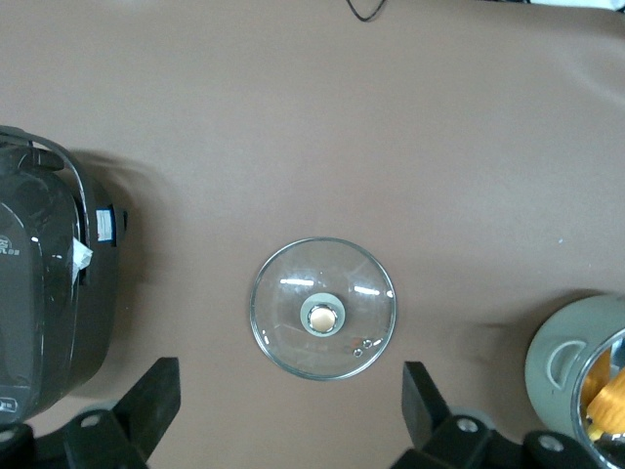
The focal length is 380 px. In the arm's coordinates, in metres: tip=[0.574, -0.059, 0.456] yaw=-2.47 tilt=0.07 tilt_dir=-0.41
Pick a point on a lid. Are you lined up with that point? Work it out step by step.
Lid: at (322, 308)
Going straight down, the gripper lands at: (319, 269)
Error right in the image ~ 0.005 m
Error up in the image ~ -0.054 m
Image right, in the arm's axes = (cos(yaw), sin(yaw)) = (cos(-2.47), sin(-2.47)) = (-0.783, -0.622)
Image up, in the arm's axes = (-sin(yaw), cos(yaw)) = (0.622, -0.783)
Move = error right * image right + error up * image up = 0.005 * (-0.783, -0.622) + (-0.054) * (0.622, -0.783) = (-0.038, 0.039) m
Target = tip + move = (0.574, -0.059) + (-0.038, 0.039) = (0.536, -0.020) m
Length of the move = sqrt((-0.038)**2 + 0.039**2) = 0.054 m
Lined up (within 0.02 m)? 0.054 >= 0.02, so no
